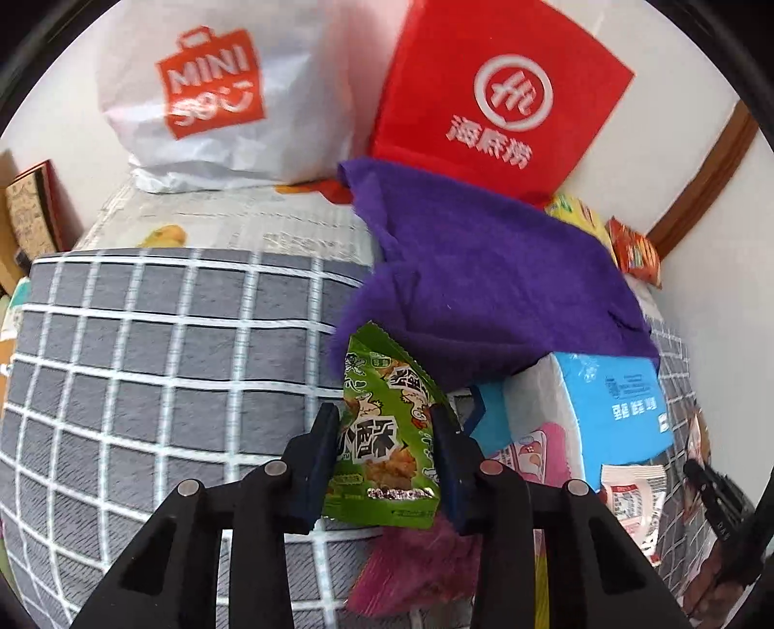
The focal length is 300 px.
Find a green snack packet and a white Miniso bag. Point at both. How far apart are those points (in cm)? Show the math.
Green snack packet: pixel (385, 477), depth ≈ 8.5 cm
White Miniso bag: pixel (280, 103), depth ≈ 16.8 cm
Difference in the image plane ≈ 23.6 cm
Depth difference = 16.8 − 8.5 = 8.3 cm
Straight-line distance = √(difference in the image plane² + depth difference²) = √(23.6² + 8.3²) = 25.0 cm
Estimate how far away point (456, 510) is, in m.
0.065
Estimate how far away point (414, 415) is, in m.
0.102
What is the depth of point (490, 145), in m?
0.249
